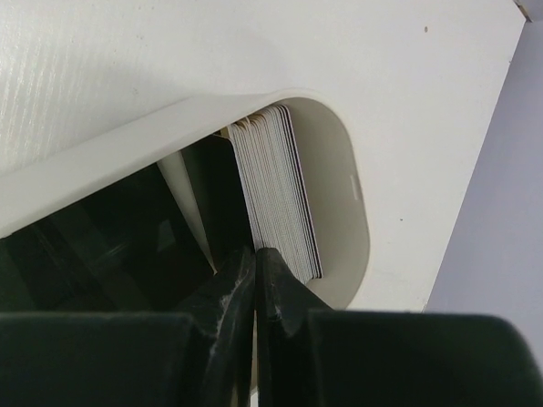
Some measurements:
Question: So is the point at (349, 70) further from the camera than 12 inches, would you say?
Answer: no

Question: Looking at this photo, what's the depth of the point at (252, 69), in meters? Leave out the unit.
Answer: 0.190

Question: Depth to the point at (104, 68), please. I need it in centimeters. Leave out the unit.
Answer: 15.0

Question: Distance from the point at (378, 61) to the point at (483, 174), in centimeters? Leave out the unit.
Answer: 21.0

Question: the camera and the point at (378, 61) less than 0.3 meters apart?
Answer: yes

